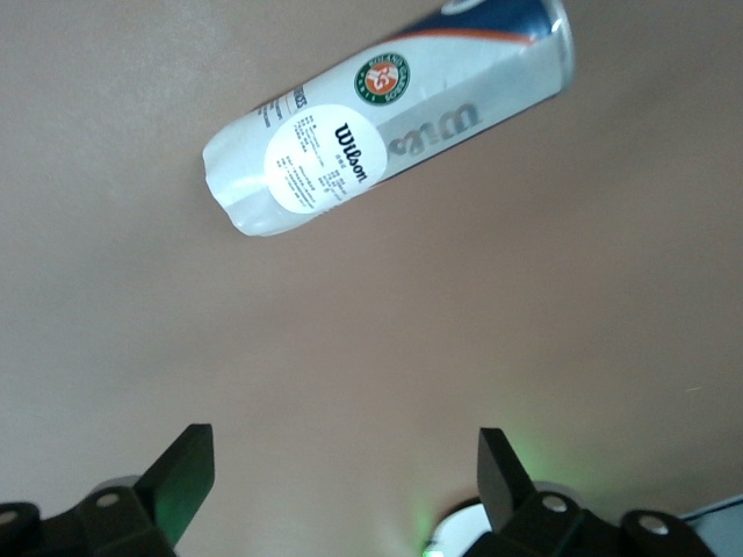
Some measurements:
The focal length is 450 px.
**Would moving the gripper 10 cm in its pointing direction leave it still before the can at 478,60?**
No.

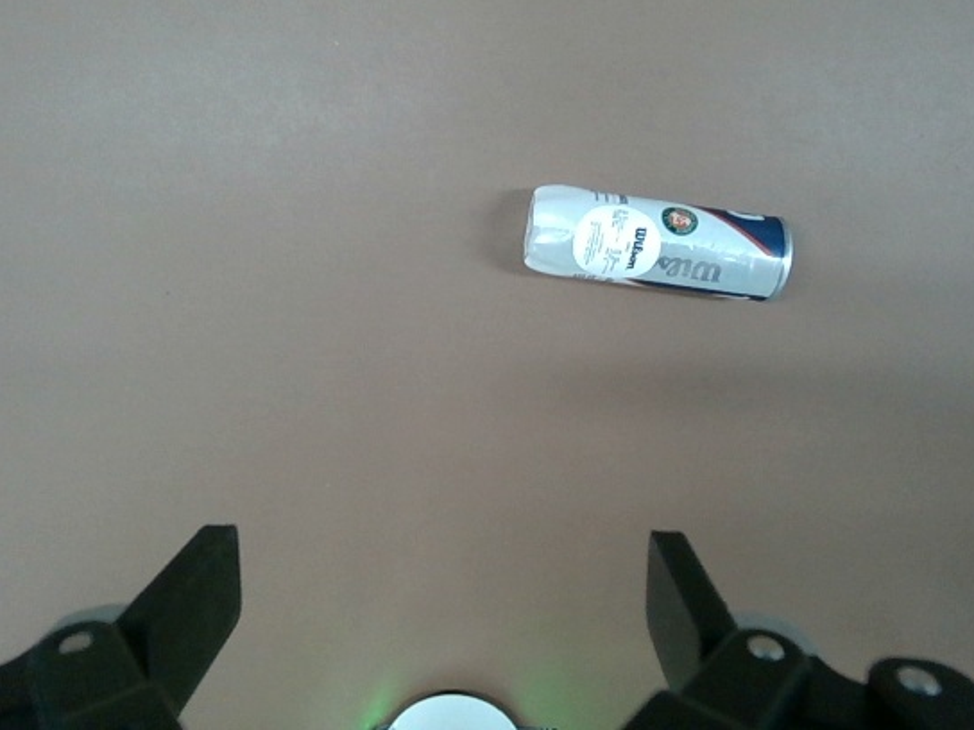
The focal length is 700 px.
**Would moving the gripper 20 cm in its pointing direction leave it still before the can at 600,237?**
Yes.

